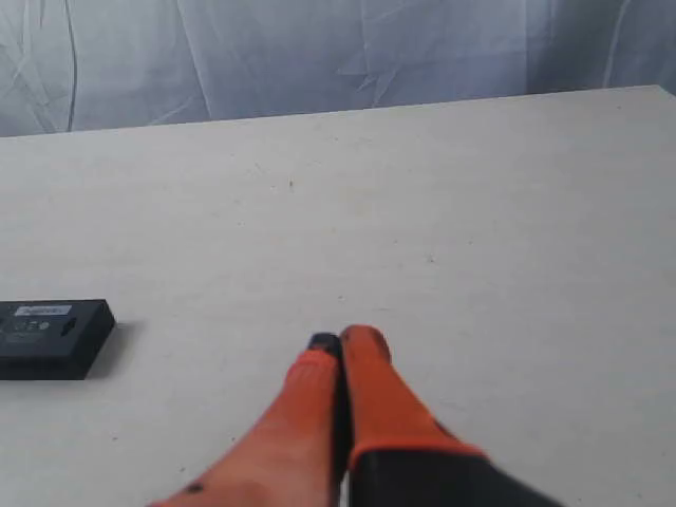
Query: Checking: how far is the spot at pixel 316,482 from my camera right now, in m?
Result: 0.063 meters
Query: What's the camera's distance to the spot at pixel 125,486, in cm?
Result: 28.3 centimeters
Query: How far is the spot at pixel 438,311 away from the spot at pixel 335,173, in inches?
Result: 8.7 inches
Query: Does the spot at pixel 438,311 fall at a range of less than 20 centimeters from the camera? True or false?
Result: False
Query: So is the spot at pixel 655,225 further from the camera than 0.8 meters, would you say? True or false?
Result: False
